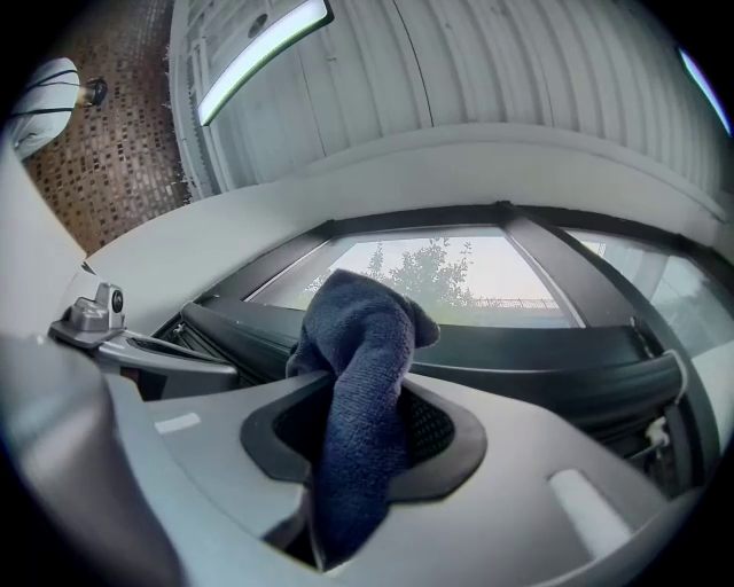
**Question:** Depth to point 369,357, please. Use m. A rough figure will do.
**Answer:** 0.06 meters.

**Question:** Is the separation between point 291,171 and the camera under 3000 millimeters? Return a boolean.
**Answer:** True

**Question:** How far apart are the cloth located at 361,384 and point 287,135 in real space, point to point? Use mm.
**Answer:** 1651 millimeters.

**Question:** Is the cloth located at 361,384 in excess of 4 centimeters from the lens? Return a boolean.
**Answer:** True

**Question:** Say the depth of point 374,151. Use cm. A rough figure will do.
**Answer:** 73 centimeters.

